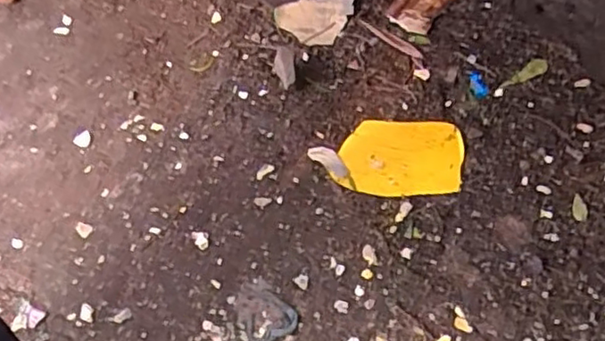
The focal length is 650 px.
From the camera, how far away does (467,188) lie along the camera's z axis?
1.06 metres

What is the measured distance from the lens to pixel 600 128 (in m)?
1.09

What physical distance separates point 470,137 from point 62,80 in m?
0.76

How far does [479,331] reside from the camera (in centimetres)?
95.0

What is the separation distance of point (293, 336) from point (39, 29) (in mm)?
798

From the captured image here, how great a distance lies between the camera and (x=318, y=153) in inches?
43.59

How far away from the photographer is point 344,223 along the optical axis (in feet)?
3.44

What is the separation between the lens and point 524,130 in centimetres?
111.1

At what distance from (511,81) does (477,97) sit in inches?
2.55

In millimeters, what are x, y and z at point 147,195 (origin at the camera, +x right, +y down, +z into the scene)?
(-262, 43, 1094)

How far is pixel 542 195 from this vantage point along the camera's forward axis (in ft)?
3.44

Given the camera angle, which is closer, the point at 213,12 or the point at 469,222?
the point at 469,222

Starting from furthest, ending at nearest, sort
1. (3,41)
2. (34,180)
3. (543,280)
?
1. (3,41)
2. (34,180)
3. (543,280)

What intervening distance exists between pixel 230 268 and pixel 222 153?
21.1 cm

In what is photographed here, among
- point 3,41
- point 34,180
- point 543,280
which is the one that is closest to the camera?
point 543,280

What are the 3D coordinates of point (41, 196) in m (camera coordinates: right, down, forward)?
(-0.442, 0.045, 1.095)

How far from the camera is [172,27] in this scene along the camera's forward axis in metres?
1.27

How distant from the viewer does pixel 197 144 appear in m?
1.13

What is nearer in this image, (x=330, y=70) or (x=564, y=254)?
(x=564, y=254)

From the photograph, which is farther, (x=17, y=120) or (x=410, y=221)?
(x=17, y=120)

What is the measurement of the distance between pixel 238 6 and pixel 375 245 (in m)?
0.56

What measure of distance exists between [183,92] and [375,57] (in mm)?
360

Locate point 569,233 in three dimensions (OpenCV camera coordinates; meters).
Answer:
(0.418, 0.098, 1.010)
